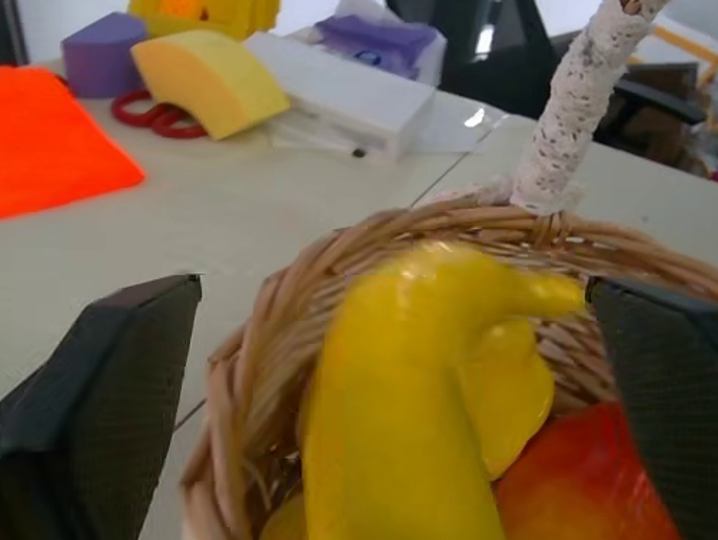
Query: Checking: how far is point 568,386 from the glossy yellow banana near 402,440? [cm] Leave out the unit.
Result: 13.0
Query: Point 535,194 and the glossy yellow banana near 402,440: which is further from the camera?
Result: point 535,194
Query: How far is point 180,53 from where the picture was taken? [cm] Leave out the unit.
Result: 42.7
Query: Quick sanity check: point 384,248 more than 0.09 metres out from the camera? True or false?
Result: true
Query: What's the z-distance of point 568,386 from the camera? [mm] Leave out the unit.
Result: 233
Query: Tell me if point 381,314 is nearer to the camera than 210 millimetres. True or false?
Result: true
